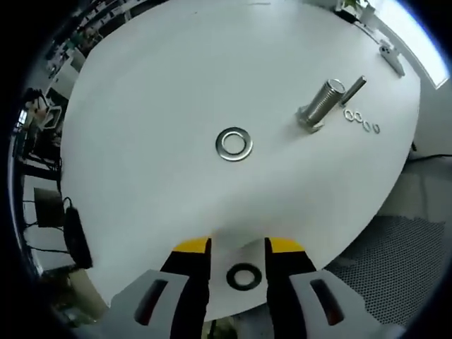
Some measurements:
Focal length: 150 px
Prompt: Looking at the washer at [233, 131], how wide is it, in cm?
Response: I'd put it at 3.7 centimeters.

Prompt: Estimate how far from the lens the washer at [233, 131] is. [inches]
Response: Looks like 6.0 inches.

